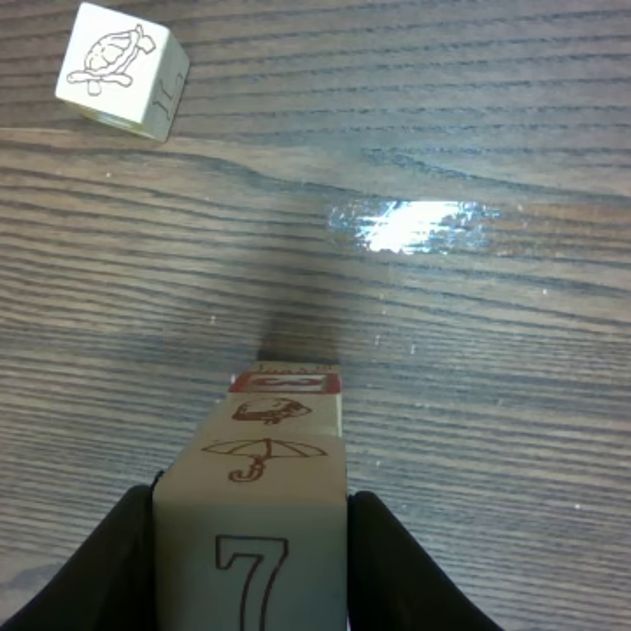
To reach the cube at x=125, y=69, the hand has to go left.
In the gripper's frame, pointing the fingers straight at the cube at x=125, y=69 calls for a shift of 5 centimetres to the left and 7 centimetres up.
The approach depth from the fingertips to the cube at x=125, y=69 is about 12 centimetres.
